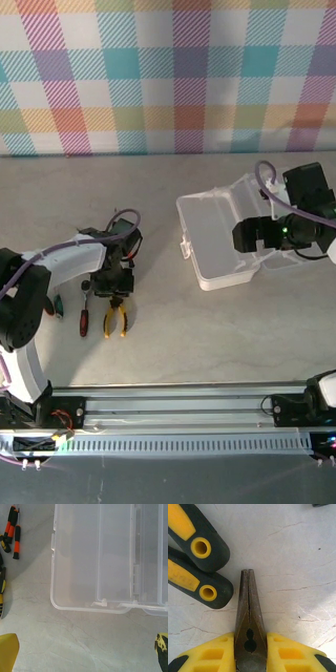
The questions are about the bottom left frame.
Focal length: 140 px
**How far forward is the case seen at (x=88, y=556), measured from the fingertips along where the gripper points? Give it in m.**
0.253 m

